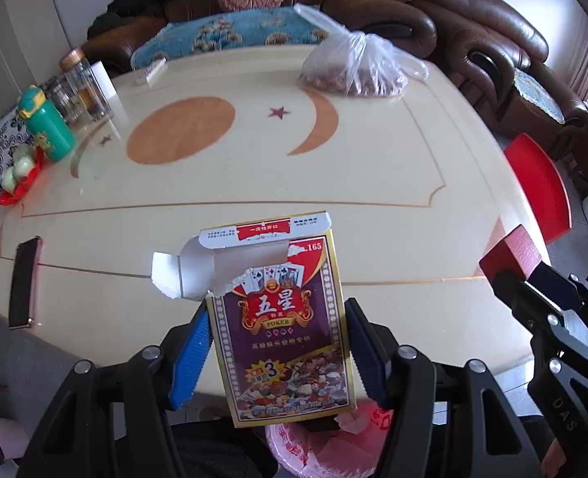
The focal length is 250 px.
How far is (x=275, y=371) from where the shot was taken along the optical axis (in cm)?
9.8

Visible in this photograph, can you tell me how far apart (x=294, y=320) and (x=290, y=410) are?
0.145ft

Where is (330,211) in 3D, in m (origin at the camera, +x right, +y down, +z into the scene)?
(0.042, -0.032, 0.293)

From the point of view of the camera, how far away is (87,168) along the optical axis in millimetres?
348

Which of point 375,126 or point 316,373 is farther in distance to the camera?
point 375,126

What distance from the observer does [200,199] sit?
30.2 cm

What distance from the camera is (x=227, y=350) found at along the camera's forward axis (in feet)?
0.324

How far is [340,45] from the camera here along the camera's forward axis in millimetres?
357

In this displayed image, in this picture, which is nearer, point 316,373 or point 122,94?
point 316,373

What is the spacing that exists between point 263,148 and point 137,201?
19.6 cm

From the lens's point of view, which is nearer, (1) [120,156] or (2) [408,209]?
(2) [408,209]

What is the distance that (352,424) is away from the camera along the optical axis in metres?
0.422

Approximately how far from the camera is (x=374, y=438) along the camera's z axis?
1.204 feet

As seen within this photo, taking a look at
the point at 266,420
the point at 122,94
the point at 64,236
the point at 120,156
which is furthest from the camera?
the point at 122,94

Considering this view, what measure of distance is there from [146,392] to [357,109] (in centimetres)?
46.1

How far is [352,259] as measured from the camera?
0.265 metres

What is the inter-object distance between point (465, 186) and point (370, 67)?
273 millimetres

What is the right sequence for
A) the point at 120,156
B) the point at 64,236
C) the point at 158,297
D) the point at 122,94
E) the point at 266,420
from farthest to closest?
the point at 122,94, the point at 120,156, the point at 64,236, the point at 158,297, the point at 266,420

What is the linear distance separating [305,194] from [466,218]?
227 millimetres

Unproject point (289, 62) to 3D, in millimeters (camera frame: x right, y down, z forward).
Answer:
(-6, -416, 492)

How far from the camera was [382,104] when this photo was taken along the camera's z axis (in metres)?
0.406

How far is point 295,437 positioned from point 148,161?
1.916 feet

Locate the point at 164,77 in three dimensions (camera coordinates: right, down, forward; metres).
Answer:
(-0.331, -0.423, 0.496)
